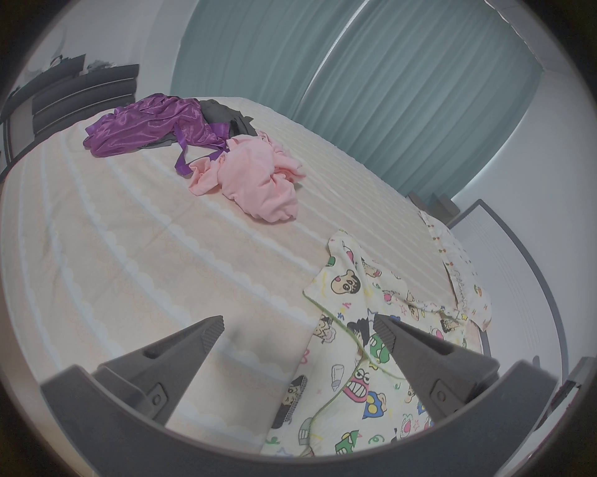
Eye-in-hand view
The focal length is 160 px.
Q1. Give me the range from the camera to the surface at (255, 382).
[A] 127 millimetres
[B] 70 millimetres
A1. A

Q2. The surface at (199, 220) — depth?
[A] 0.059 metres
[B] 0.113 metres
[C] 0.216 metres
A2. C

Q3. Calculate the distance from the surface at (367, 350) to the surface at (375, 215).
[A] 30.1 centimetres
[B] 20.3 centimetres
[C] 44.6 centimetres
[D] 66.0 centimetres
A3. C

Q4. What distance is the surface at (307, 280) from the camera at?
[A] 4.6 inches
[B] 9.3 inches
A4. B

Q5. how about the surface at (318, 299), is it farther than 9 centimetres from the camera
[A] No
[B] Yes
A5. B

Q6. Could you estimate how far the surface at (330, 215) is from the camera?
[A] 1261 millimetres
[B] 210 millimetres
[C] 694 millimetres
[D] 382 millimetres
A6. D

